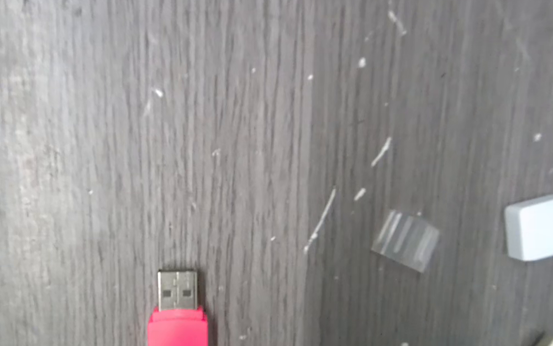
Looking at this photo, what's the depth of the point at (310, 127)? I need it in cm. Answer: 11.9
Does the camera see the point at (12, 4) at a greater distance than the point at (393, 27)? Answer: no
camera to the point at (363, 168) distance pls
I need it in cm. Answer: 12.3
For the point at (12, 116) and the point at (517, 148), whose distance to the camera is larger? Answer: point at (517, 148)
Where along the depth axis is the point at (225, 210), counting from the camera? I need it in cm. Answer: 11.3
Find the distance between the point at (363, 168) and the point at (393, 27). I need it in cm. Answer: 3.9
